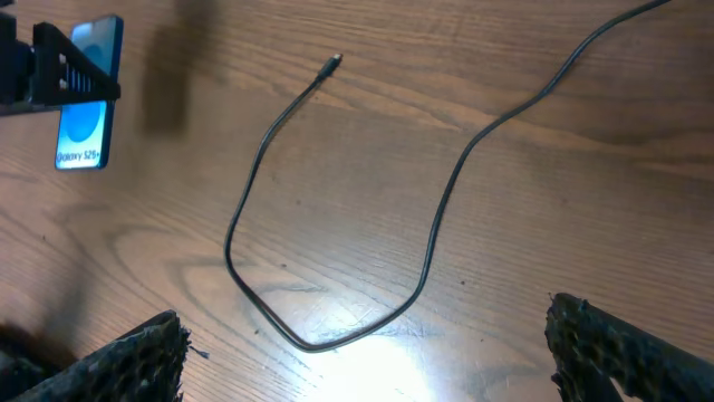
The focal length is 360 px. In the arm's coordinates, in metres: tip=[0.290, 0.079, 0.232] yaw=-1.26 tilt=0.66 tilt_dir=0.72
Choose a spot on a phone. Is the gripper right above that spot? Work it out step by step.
Phone: at (86, 123)
Going straight down, the gripper lands at: (434, 282)
Error right in the picture ≈ -0.320 m
Error up in the picture ≈ 0.147 m
Picture right, in the arm's axes = (cos(yaw), sin(yaw)) = (cos(-1.26), sin(-1.26)) = (0.306, -0.952)
Picture up, in the arm's axes = (-sin(yaw), cos(yaw)) = (0.952, 0.306)
Move = error right × picture right + error up × picture up = -0.320 × (0.306, -0.952) + 0.147 × (0.952, 0.306) = (0.042, 0.350) m
New position = tip + move = (0.290, 0.079) + (0.042, 0.350) = (0.332, 0.429) m
Length of the move = √(0.042² + 0.350²) = 0.353 m
Lined up (within 0.02 m)? 0.353 ≥ 0.02, so no
